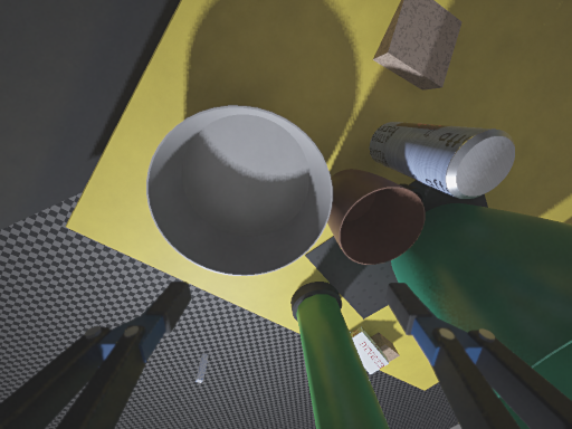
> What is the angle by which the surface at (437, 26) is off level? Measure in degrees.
24°.
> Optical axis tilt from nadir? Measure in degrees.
27°.
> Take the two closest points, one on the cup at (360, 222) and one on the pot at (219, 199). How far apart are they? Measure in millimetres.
6 mm.
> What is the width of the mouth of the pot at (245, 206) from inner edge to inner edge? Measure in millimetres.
174 mm.
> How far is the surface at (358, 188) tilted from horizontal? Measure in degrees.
89°.
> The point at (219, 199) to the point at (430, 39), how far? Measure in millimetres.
294 mm.
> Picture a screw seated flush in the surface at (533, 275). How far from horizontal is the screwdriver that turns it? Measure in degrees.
6°.
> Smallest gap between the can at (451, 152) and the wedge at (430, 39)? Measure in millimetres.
42 mm.
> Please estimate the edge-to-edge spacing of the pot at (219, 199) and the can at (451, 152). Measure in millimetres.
74 mm.
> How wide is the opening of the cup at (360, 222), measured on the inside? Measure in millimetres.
89 mm.
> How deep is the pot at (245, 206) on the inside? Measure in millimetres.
75 mm.
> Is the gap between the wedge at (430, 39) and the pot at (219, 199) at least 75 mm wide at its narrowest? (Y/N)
Y.
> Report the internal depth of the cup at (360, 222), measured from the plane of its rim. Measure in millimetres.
90 mm.
